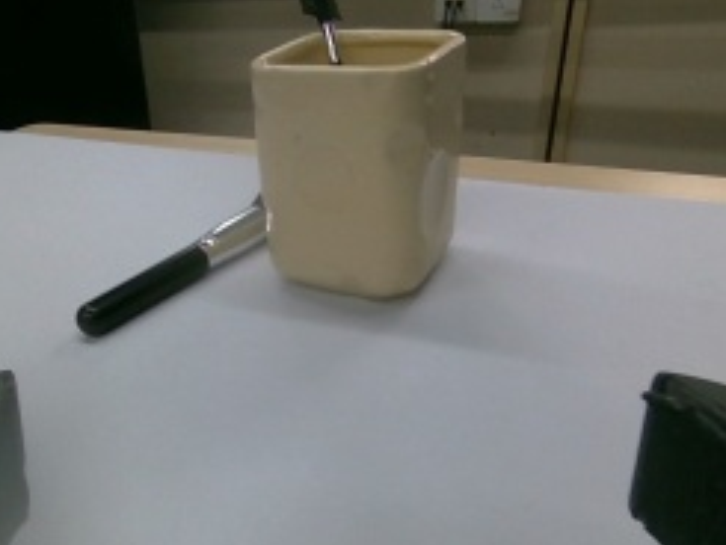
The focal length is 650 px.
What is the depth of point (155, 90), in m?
1.77
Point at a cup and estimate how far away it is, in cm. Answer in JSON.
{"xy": [363, 158], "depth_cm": 27.1}
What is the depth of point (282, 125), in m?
0.28
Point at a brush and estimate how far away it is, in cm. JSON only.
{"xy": [173, 273], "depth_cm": 33.7}
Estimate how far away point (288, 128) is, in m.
0.28
